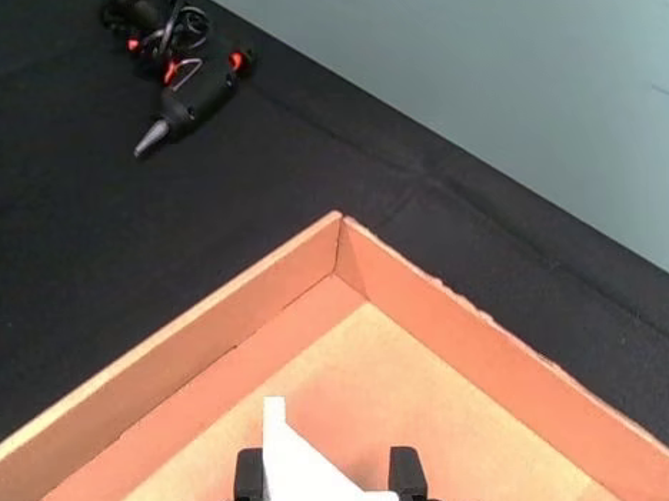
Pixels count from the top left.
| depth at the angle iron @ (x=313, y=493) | 6 inches. |
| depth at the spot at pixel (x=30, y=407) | 9 inches. |
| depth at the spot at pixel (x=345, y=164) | 14 inches. |
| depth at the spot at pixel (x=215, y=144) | 14 inches. |
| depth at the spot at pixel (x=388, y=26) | 28 inches. |
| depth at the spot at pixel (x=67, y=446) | 8 inches. |
